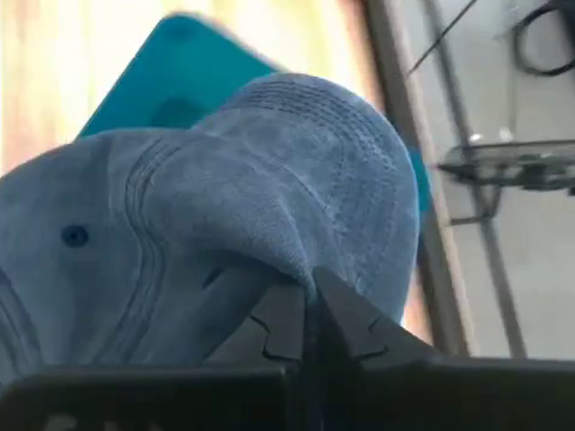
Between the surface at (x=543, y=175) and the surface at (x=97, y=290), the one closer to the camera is the surface at (x=97, y=290).
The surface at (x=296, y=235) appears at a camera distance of 10.9 centimeters.
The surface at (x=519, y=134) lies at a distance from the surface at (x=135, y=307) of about 180.6 centimeters.
